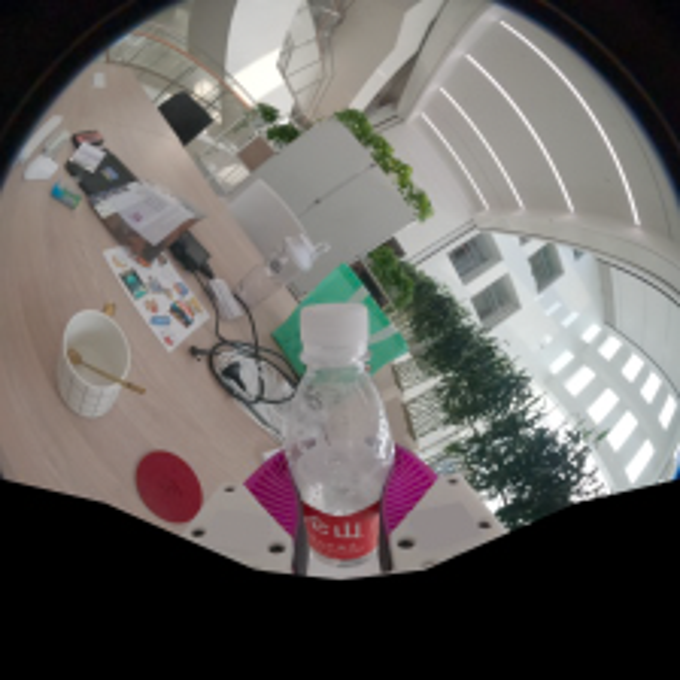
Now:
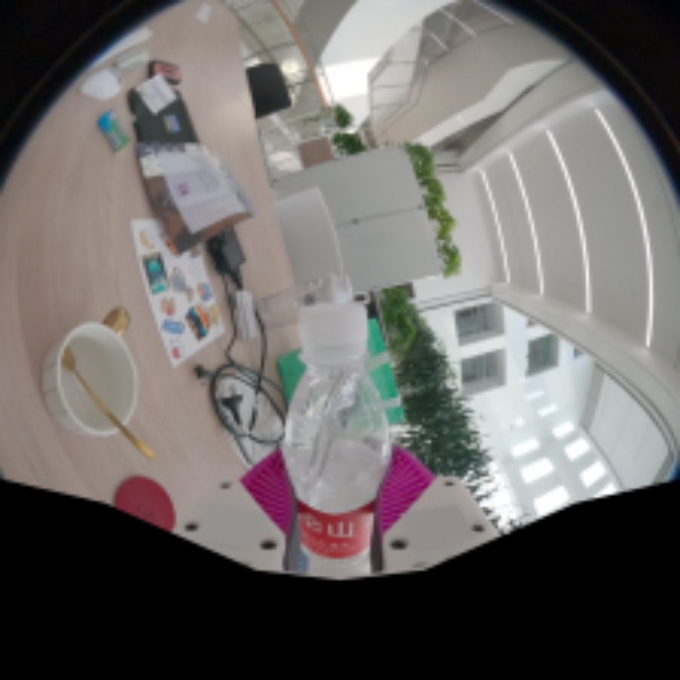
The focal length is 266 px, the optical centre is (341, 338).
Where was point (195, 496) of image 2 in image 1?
[215, 463]
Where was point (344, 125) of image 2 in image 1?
[273, 120]
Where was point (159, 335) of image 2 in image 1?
[150, 329]
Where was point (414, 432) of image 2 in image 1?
[448, 378]
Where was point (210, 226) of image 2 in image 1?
[168, 235]
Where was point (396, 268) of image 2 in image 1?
[372, 230]
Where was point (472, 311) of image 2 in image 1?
[464, 248]
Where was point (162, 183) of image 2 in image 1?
[118, 218]
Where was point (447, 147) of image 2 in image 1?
[381, 103]
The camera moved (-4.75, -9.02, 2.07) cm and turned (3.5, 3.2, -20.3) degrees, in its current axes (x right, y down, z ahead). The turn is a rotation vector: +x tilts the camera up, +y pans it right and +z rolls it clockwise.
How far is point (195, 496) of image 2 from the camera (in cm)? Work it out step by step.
Match in image 1: (215, 463)
Lens distortion: too large to triangulate
Estimated depth ≈ 25.5 cm
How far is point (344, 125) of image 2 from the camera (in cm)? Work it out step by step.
Match in image 1: (273, 120)
Lens distortion: too large to triangulate
Estimated depth ≈ 242.2 cm
